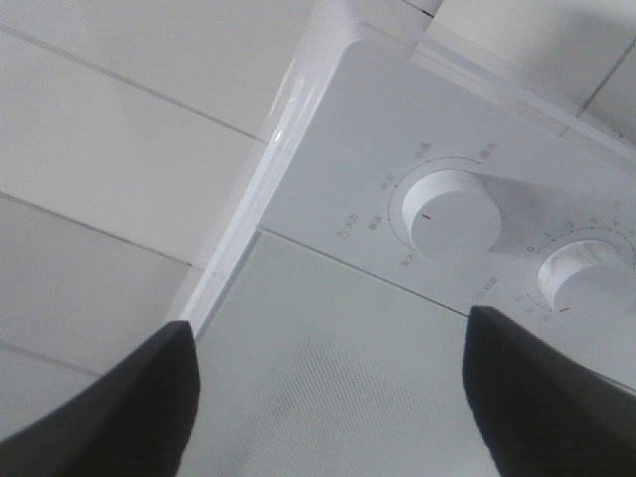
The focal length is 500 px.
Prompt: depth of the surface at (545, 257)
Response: About 8.7 inches.

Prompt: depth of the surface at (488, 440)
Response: About 3.9 inches.

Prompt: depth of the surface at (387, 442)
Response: About 11.2 inches.

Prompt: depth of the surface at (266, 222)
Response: About 8.4 inches.

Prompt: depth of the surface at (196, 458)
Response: About 11.3 inches.

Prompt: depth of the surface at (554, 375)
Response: About 3.6 inches.

